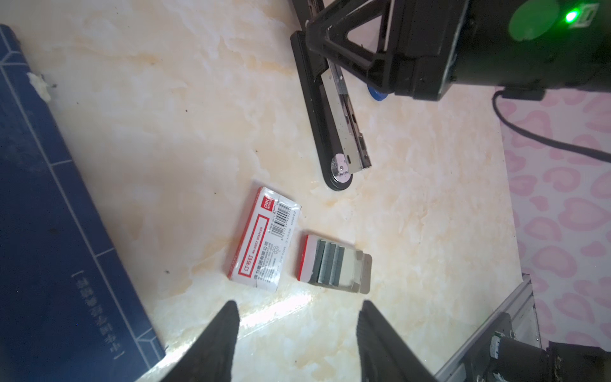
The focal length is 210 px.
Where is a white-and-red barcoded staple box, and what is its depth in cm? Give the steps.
Pixel: (264, 238)
Opposite edges: (243, 231), (288, 247)
Span in the image = √((288 - 243)² + (247 - 231)²) = 48 px
True span ≈ 3.9 cm
Depth = focal length · true span / span in the image = 210 · 3.9 / 48 = 17.1 cm
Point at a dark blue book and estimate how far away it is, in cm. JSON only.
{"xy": [49, 231], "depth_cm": 10.6}
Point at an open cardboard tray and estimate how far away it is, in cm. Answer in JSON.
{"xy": [360, 274], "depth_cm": 22.1}
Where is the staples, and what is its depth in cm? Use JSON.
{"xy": [327, 263], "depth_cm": 19.7}
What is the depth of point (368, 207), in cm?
25.2
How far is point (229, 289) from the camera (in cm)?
16.0
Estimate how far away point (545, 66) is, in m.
0.101
